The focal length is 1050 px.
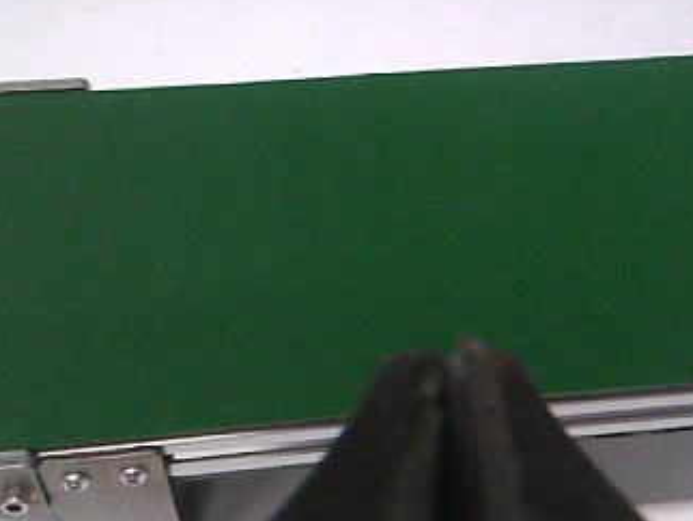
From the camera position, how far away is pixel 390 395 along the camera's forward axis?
10.5 centimetres

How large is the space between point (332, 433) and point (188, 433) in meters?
0.04

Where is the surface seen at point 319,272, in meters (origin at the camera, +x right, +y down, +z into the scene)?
(-0.009, 0.004, 0.342)

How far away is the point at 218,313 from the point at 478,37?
25.1 centimetres

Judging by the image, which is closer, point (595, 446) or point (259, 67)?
point (595, 446)

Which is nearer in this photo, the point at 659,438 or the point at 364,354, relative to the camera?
the point at 364,354

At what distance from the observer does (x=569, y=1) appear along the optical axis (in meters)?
0.54

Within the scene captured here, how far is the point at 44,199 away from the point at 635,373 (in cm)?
20.3

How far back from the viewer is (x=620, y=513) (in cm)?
8.3

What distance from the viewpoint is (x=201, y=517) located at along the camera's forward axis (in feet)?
1.19

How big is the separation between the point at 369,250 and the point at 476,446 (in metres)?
0.25

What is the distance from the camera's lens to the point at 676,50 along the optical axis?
51.1 centimetres

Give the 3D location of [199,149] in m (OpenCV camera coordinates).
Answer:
(-0.052, -0.040, 0.379)

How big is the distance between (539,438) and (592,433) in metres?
0.23

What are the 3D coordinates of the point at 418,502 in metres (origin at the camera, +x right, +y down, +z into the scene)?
(0.006, 0.020, 0.087)

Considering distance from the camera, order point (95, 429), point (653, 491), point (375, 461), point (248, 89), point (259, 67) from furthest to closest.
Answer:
point (259, 67) > point (248, 89) > point (653, 491) > point (95, 429) > point (375, 461)

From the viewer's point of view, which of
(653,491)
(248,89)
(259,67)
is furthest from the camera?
(259,67)

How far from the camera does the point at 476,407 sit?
0.10m

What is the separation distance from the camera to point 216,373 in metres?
0.32

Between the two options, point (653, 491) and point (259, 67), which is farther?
point (259, 67)

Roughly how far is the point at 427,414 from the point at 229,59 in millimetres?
434

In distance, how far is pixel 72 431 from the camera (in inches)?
12.15

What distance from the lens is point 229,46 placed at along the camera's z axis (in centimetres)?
52.1
